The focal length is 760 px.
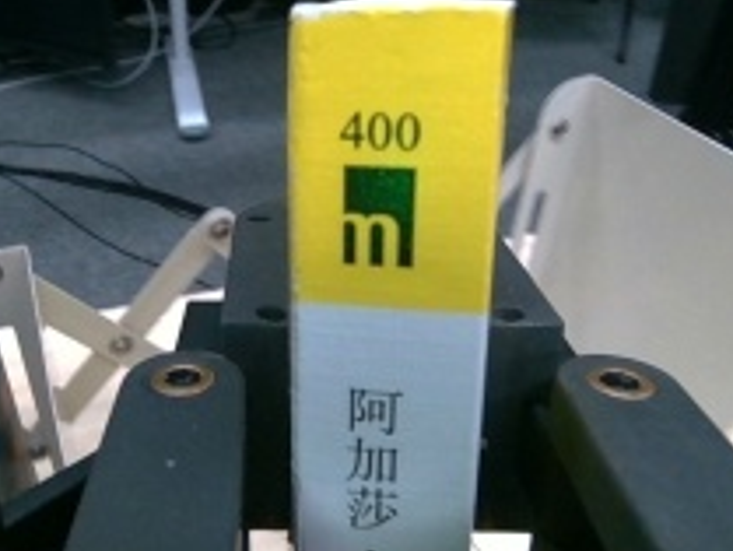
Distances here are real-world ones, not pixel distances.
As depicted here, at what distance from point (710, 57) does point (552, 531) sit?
1.656m

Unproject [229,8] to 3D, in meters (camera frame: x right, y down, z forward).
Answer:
(-0.407, -0.794, 2.192)

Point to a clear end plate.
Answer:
[685,279]

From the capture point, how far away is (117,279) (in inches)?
52.76

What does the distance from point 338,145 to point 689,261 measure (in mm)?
272

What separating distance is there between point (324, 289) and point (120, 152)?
169.3 centimetres

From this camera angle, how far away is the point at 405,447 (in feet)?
0.233

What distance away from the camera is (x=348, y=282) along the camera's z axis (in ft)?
0.214

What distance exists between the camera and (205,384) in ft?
0.241

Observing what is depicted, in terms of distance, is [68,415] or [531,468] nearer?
[531,468]

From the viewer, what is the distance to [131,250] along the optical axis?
140.4 centimetres

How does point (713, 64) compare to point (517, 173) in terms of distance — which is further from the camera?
point (713, 64)

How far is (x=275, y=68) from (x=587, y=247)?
1.752 metres

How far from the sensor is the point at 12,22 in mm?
1738

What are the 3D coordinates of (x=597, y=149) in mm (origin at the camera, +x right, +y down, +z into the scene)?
(95, -53, 324)

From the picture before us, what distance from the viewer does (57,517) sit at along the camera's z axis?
6.9cm

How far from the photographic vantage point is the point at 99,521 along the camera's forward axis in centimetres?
5.6

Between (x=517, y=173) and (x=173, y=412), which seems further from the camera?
(x=517, y=173)
